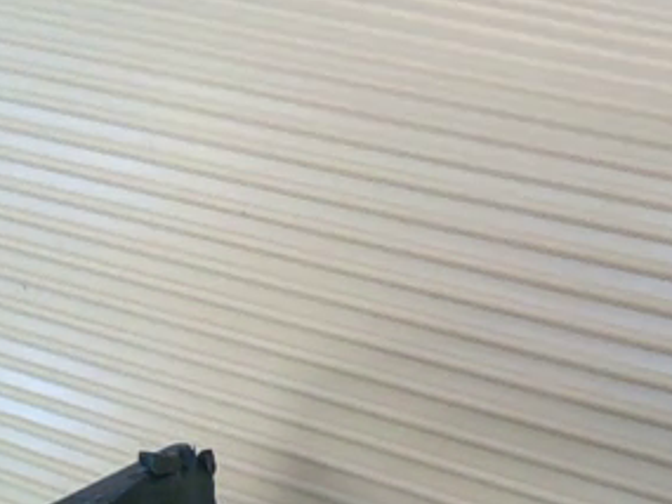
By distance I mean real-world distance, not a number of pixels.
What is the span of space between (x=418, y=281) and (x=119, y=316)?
0.053 m

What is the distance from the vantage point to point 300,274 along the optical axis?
165 mm

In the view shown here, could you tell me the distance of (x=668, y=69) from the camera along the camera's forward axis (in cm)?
15.6

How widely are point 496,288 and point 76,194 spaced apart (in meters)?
0.075

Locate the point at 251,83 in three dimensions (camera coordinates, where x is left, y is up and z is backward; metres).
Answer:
(0.013, 0.027, -0.177)

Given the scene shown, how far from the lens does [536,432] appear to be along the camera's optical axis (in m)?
0.145

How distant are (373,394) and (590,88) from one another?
58mm

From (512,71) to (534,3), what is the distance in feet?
0.056

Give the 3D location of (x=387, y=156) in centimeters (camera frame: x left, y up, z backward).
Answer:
(-0.9, 1.5, -16.5)

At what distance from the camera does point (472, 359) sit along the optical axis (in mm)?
151

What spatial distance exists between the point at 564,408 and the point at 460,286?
0.024 meters

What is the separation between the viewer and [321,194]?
166mm

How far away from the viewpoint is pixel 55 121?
18.6 centimetres

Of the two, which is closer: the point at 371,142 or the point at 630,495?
the point at 630,495

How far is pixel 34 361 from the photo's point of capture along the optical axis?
185mm

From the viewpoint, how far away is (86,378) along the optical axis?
181 mm

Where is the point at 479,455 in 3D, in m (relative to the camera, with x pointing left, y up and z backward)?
(-0.021, -0.030, -0.149)

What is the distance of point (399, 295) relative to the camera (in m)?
0.157
